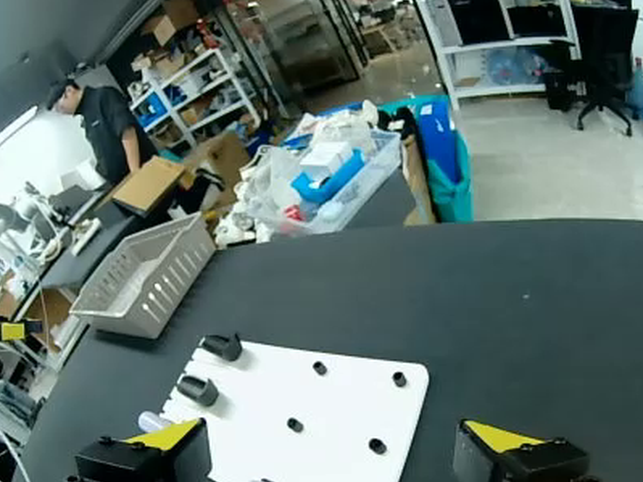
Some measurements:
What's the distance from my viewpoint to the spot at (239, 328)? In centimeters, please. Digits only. 42.4
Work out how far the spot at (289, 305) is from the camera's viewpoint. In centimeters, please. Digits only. 41.6
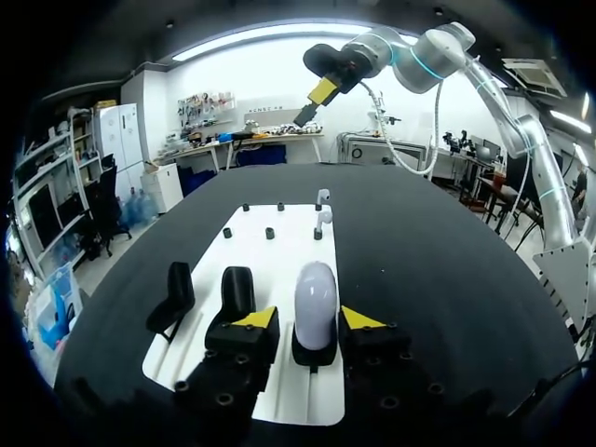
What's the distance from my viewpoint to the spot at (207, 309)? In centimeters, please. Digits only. 15.0
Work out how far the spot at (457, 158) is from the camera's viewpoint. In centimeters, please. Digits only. 262.2
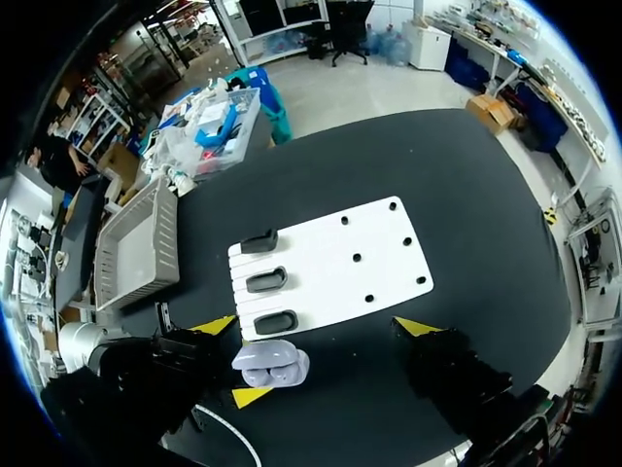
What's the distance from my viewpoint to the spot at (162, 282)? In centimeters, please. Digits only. 30.8
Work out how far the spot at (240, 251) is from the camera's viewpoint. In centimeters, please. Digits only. 32.8
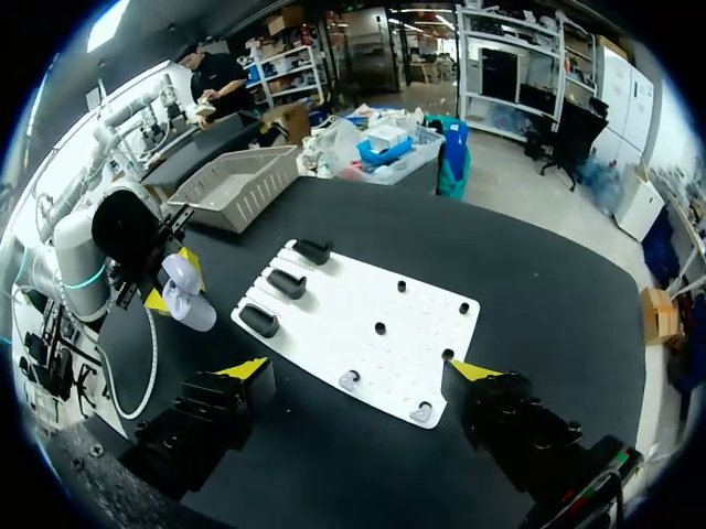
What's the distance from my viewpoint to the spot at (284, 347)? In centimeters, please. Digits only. 26.4
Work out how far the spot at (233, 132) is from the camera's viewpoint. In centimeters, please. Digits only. 107.0
